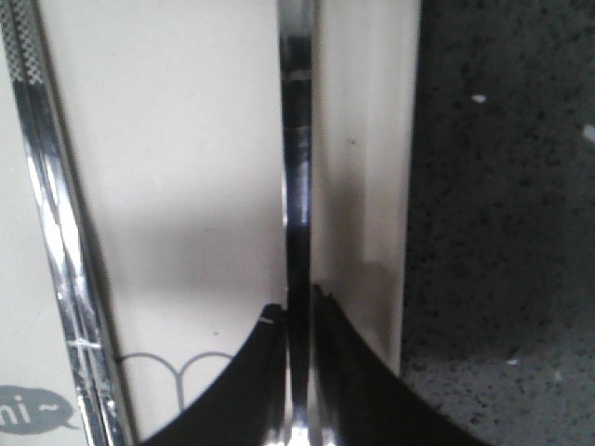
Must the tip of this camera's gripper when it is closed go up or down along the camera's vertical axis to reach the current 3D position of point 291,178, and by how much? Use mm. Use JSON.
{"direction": "up", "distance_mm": 40}

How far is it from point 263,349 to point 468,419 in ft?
0.270

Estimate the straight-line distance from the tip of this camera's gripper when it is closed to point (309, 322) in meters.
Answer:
0.007

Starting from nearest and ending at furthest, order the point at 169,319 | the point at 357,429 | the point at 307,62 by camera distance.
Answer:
the point at 357,429, the point at 307,62, the point at 169,319

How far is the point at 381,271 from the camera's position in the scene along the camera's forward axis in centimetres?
12.4

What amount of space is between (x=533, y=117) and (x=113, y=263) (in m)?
0.115

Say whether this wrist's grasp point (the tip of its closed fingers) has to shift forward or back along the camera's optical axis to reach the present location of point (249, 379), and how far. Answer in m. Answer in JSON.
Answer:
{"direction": "back", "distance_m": 0.037}

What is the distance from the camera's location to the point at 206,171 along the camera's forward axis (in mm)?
119

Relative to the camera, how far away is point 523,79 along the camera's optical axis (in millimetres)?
110

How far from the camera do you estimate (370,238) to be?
12.1 cm

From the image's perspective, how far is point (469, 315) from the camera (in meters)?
0.128

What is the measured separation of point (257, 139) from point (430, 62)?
0.046m

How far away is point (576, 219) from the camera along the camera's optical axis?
0.119m

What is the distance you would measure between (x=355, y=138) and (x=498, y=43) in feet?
0.129

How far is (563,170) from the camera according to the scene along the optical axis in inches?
4.56

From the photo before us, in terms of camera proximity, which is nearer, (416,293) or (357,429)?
(357,429)

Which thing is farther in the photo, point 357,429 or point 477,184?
point 477,184

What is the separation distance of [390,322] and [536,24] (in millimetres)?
83

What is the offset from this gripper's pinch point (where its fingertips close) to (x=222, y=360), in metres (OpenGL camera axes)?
(-0.024, -0.012, -0.018)

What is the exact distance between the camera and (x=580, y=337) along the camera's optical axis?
12.9cm

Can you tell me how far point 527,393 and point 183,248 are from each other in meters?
0.107

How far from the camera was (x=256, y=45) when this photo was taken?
0.109 metres

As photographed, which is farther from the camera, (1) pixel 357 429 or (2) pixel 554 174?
(2) pixel 554 174

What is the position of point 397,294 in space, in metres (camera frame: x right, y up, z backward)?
(0.028, -0.022, -0.126)

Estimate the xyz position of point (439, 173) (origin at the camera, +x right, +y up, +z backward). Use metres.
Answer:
(0.037, 0.010, -0.117)

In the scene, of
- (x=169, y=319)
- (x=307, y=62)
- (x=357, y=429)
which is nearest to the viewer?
(x=357, y=429)

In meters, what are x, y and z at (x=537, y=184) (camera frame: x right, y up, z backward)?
(0.062, 0.007, -0.117)
